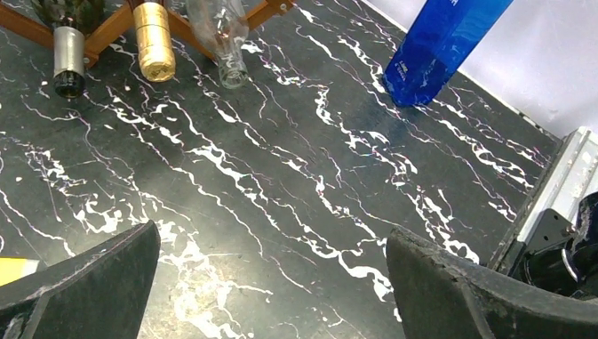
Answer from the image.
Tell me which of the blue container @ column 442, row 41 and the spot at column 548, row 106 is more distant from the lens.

the spot at column 548, row 106

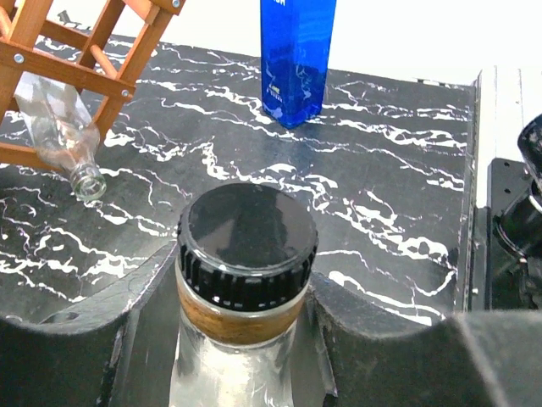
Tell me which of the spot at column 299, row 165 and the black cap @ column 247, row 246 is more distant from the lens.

the spot at column 299, row 165

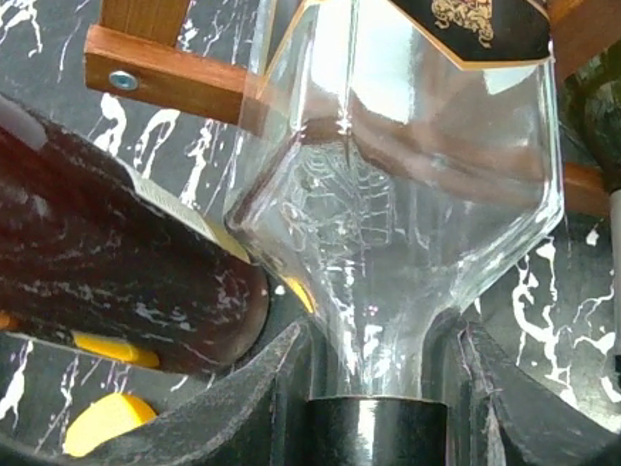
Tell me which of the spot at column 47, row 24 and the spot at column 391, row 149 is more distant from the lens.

the spot at column 47, row 24

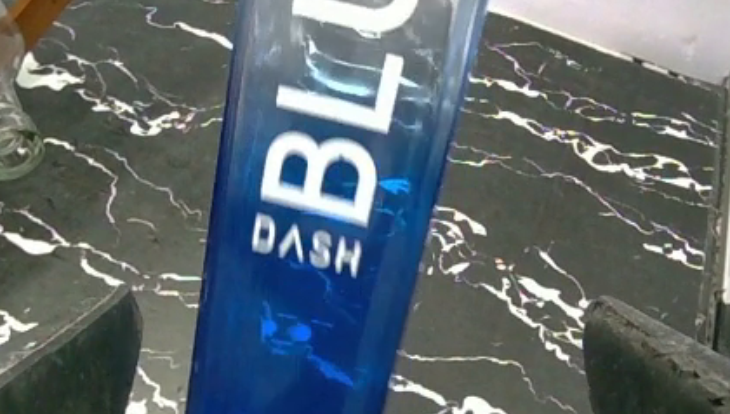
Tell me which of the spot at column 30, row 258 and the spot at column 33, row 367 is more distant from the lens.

the spot at column 30, row 258

